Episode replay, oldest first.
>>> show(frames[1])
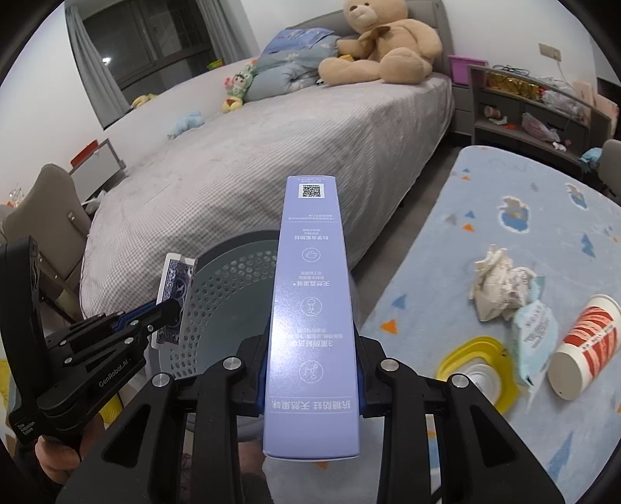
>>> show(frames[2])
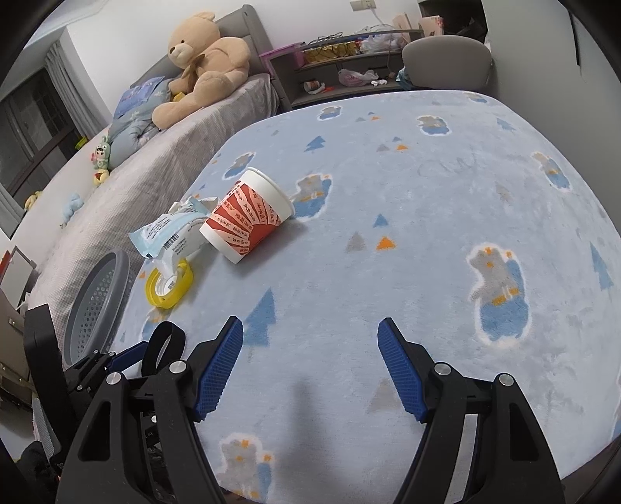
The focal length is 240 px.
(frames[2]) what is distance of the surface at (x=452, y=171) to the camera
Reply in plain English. From the lens, the surface at (x=452, y=171) is about 23.0 centimetres away.
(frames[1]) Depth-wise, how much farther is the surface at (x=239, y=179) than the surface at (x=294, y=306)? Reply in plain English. From the viewpoint, the surface at (x=239, y=179) is farther than the surface at (x=294, y=306) by approximately 29.7 centimetres.
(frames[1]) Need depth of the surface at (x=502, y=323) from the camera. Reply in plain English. The camera depth at the surface at (x=502, y=323) is 16.8 centimetres.
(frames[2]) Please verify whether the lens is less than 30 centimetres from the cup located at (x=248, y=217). Yes
